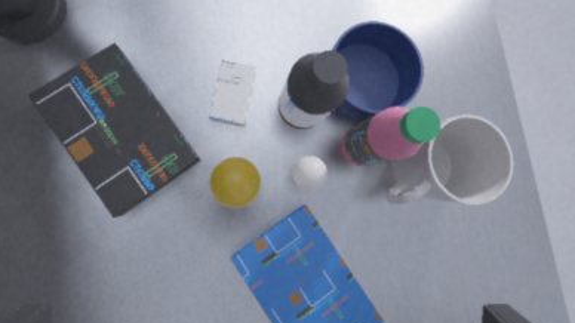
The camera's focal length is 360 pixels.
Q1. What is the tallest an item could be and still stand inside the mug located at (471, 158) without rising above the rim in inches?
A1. 4

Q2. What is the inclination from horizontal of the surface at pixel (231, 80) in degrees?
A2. 0

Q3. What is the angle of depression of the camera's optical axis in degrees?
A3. 82

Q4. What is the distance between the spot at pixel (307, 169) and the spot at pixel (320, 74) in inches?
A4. 5

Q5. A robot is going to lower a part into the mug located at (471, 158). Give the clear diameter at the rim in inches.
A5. 3

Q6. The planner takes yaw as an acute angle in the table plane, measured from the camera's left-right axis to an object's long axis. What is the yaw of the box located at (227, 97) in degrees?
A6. 80

